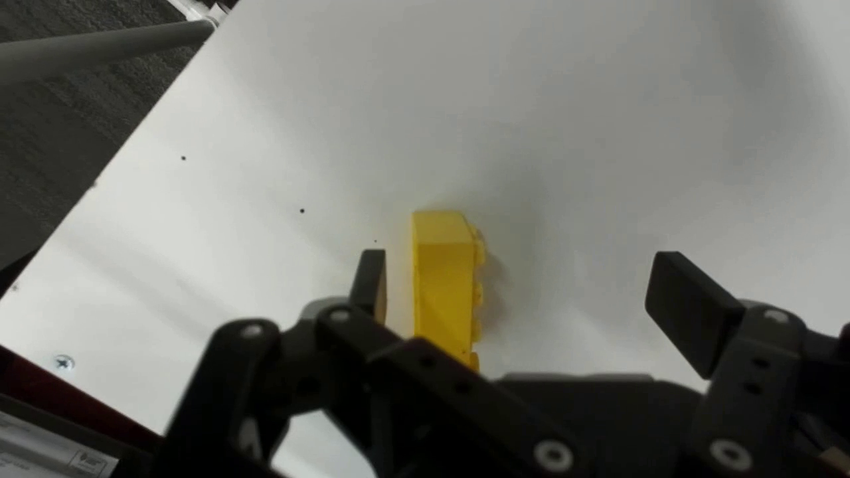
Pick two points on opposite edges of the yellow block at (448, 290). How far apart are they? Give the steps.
Physical size ≈ 2.5 cm
Edges: (413, 290), (482, 290)
Size in the image = 482 - 413 = 69 px
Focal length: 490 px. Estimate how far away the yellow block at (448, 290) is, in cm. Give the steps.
Distance = focal length · physical size / size in the image = 490 · 2.5 / 69 = 17.8 cm
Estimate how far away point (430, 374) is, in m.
0.087
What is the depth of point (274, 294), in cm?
19.8
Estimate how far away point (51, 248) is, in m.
0.183
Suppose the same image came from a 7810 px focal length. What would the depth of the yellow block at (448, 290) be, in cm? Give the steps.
Distance = focal length · physical size / size in the image = 7810 · 2.5 / 69 = 283.0 cm
